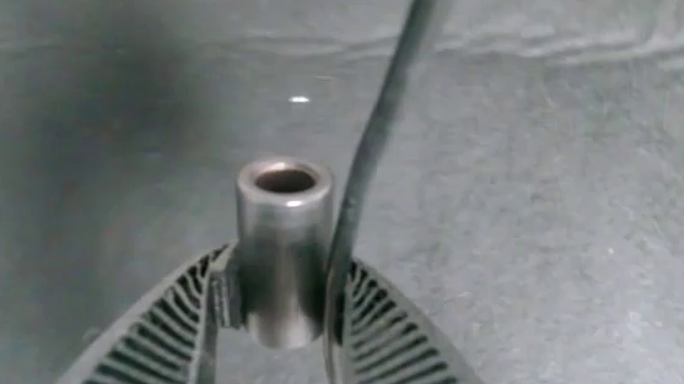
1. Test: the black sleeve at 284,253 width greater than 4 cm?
no
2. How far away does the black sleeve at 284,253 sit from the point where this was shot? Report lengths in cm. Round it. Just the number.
11
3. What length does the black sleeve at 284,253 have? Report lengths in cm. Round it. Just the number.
4
